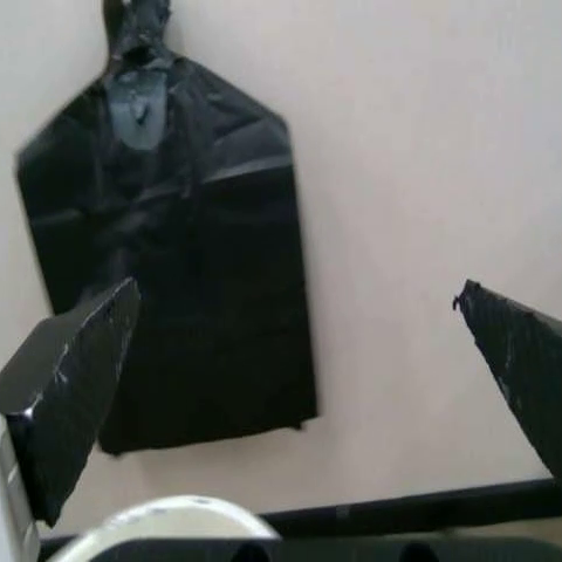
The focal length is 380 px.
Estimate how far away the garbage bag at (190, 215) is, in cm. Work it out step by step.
Actual span ≈ 29.3 cm
Edge pixels: (34, 239), (297, 199)
Span in the image = √((297 − 34)² + (239 − 199)²) = 266 px
Distance = focal length × actual span ÷ span in the image = 380 × 29.3 ÷ 266 = 41.9 cm
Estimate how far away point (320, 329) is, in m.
0.520
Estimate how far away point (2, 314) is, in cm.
54.5
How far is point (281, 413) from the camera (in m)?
0.474
